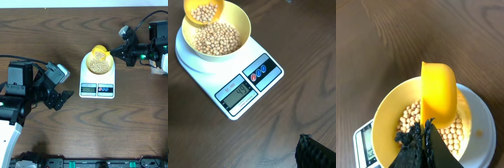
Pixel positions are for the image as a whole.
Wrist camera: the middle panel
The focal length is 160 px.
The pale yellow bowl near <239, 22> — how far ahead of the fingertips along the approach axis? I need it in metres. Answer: about 0.267 m
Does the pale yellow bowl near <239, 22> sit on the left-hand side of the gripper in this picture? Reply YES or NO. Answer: NO
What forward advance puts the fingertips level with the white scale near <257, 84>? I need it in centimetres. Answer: about 22.3 cm
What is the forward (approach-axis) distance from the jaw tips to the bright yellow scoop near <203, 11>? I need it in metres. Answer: about 0.259 m
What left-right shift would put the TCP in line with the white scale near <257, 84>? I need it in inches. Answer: right: 1.9 in
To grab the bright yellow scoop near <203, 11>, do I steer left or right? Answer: left
